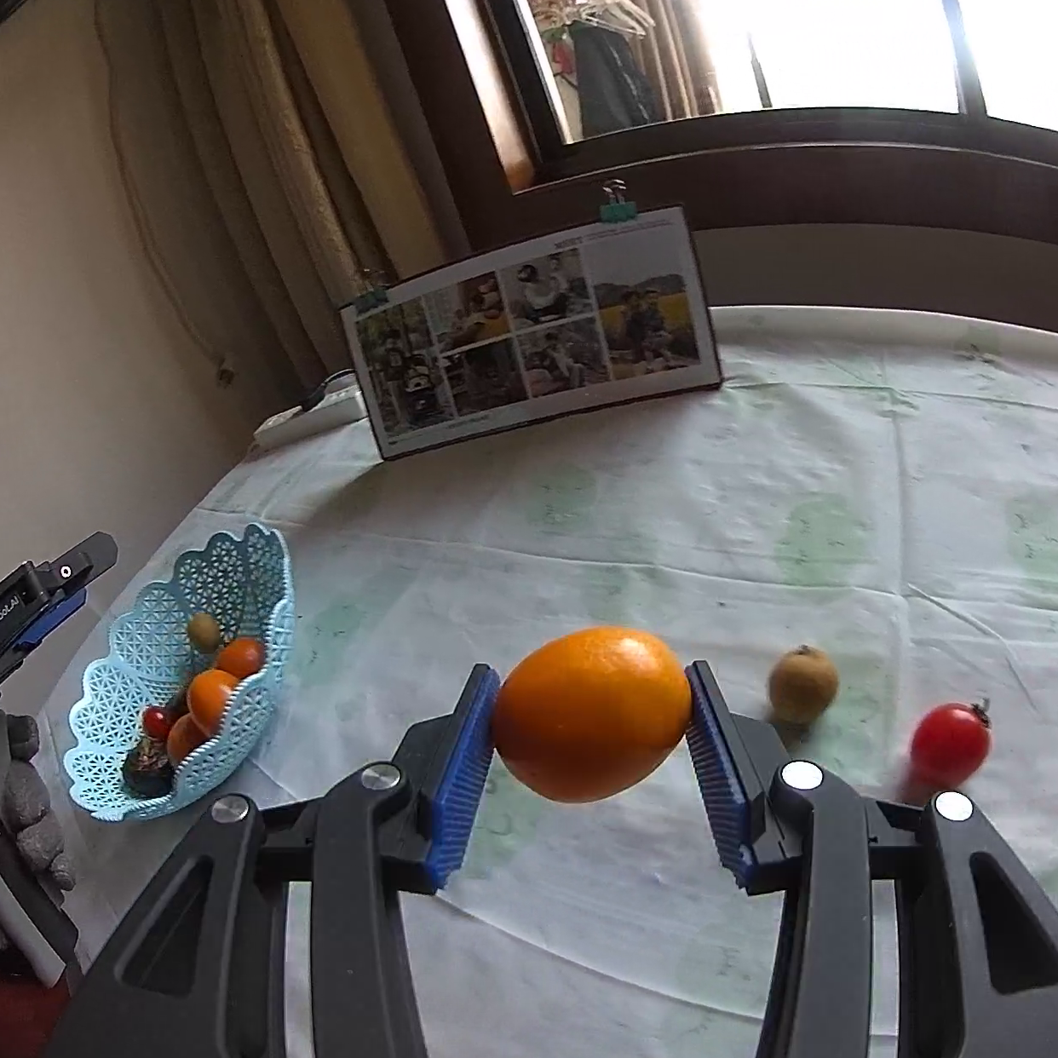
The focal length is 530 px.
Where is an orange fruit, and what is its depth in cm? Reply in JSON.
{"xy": [593, 709], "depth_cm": 9.9}
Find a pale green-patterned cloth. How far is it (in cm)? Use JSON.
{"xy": [1028, 520], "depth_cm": 20.3}
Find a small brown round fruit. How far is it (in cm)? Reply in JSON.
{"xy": [801, 686], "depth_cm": 16.7}
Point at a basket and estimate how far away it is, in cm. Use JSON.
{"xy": [238, 582], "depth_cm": 30.6}
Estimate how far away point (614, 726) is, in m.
0.098
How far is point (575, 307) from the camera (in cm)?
36.4
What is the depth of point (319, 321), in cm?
79.5
